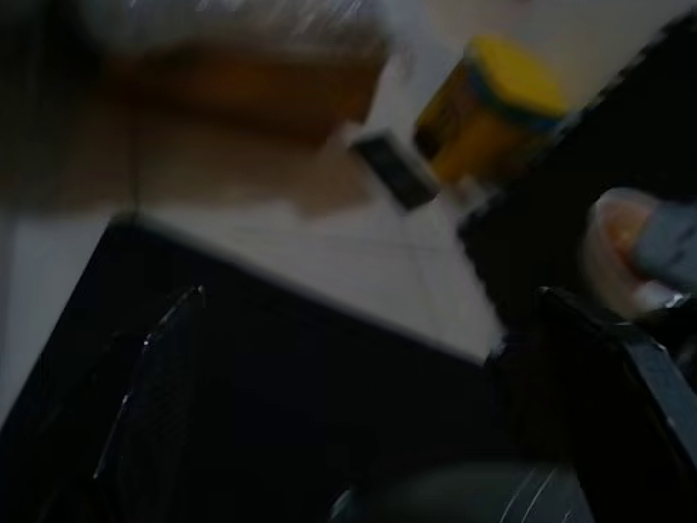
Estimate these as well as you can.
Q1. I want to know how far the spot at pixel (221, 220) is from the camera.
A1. about 101.1 centimeters

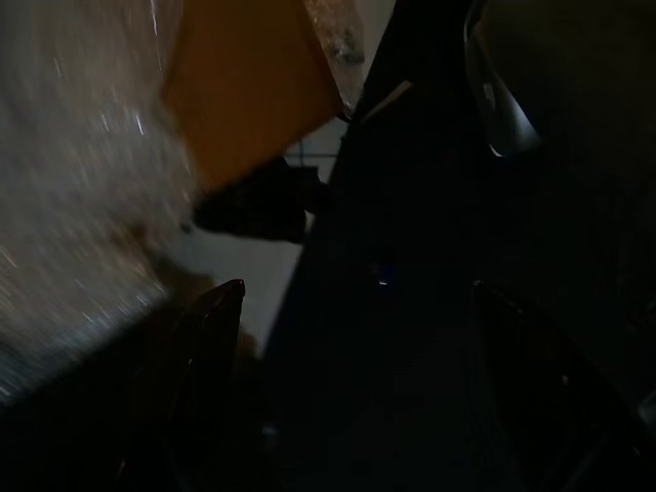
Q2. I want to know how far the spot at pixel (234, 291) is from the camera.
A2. about 10.3 centimeters

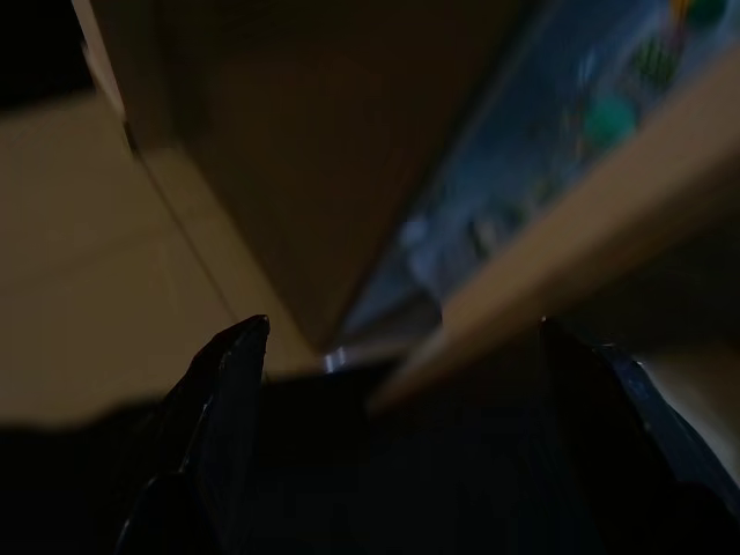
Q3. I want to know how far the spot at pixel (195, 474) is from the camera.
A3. about 6.7 centimeters

